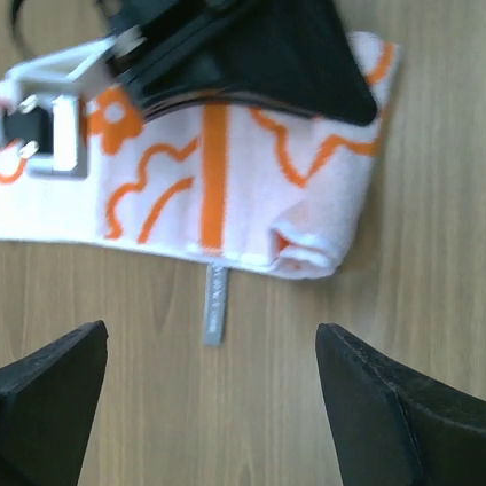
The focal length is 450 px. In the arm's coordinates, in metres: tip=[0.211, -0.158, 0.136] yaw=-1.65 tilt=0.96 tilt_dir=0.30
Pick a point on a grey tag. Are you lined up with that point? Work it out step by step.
Grey tag: pixel (216, 300)
Going straight down, the gripper lands at: (320, 305)
Error right in the image ≈ -0.066 m
Error up in the image ≈ 0.001 m
Image right, in the arm's axes = (cos(yaw), sin(yaw)) = (cos(-1.65), sin(-1.65)) = (-0.079, -0.997)
Image up, in the arm's axes = (-sin(yaw), cos(yaw)) = (0.997, -0.079)
Move = error right × image right + error up × image up = -0.066 × (-0.079, -0.997) + 0.001 × (0.997, -0.079) = (0.006, 0.066) m
New position = tip + move = (0.211, -0.158) + (0.006, 0.066) = (0.217, -0.092) m
Distance to move = √(0.006² + 0.066²) = 0.066 m
Lined up (within 0.02 m)? 0.066 ≥ 0.02, so no
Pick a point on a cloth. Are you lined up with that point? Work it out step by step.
Cloth: pixel (241, 188)
Going straight down, the gripper lands at: (320, 305)
Error right in the image ≈ -0.044 m
Error up in the image ≈ 0.069 m
Image right, in the arm's axes = (cos(yaw), sin(yaw)) = (cos(-1.65), sin(-1.65)) = (-0.079, -0.997)
Image up, in the arm's axes = (-sin(yaw), cos(yaw)) = (0.997, -0.079)
Move = error right × image right + error up × image up = -0.044 × (-0.079, -0.997) + 0.069 × (0.997, -0.079) = (0.072, 0.038) m
New position = tip + move = (0.211, -0.158) + (0.072, 0.038) = (0.283, -0.120) m
Distance to move = √(0.072² + 0.038²) = 0.081 m
Lined up (within 0.02 m)? 0.081 ≥ 0.02, so no
